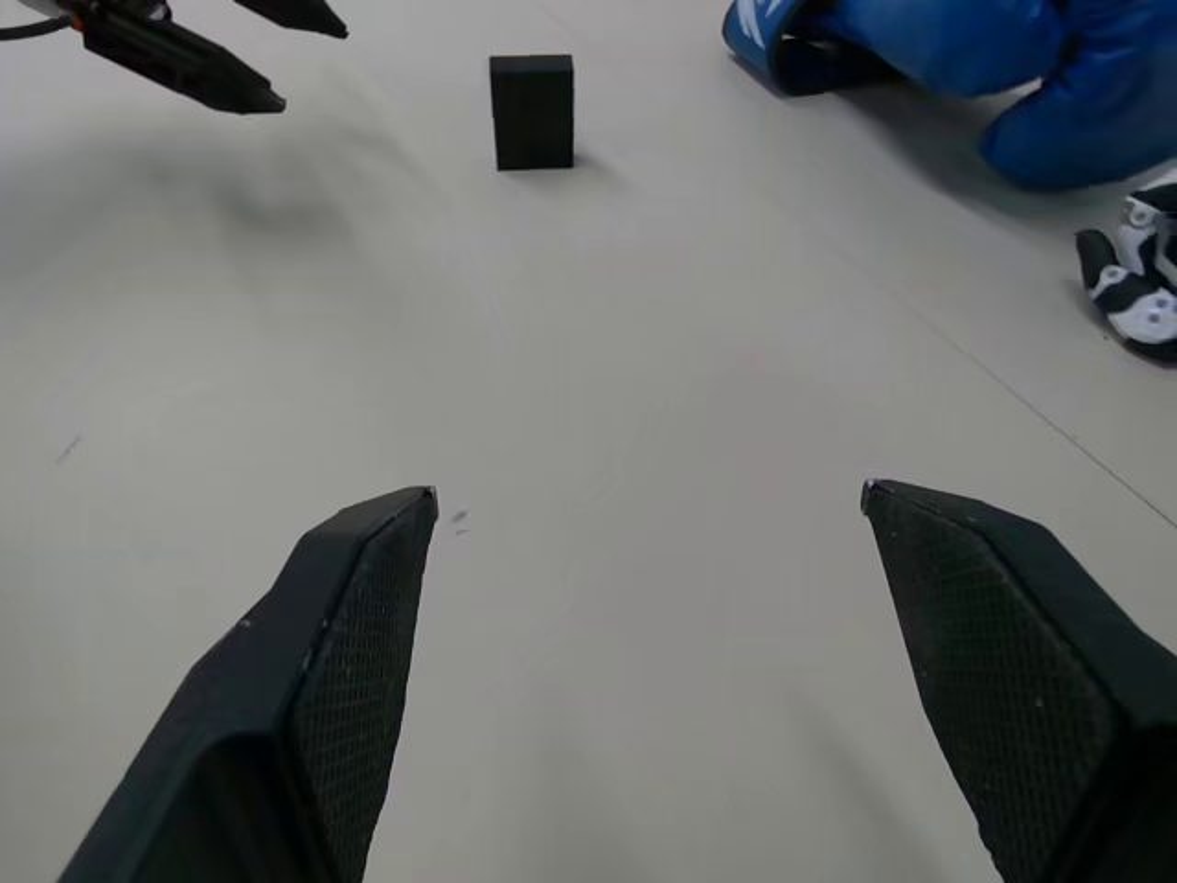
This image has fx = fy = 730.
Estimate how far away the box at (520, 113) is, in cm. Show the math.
True size ≈ 4.0 cm
Endpoints: (491, 113), (572, 113)
Apparent size = 572 - 491 = 81 px
Depth = focal length * true size / apparent size = 730 * 4.0 / 81 = 36.0 cm
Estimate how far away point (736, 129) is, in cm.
41.4
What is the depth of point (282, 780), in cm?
5.8
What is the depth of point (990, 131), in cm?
36.2
